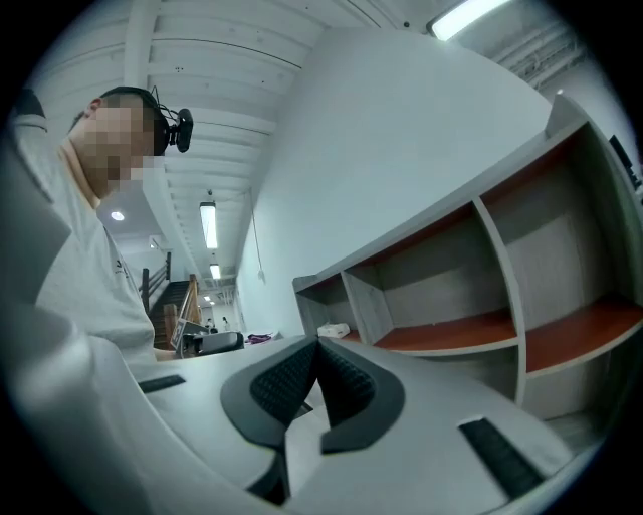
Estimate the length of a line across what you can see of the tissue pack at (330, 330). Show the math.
True size ≈ 11.6 cm
Opposite edges: (317, 330), (350, 330)
Size in the image = 350 - 317 = 33 px
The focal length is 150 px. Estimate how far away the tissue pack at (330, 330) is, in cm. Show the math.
Depth = focal length × true size / size in the image = 150 × 11.6 / 33 = 52.7 cm
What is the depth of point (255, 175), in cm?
159.0
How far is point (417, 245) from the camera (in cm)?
34.1
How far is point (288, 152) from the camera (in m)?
0.90
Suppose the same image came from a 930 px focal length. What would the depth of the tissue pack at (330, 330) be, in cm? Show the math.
Depth = focal length × true size / size in the image = 930 × 11.6 / 33 = 326.9 cm
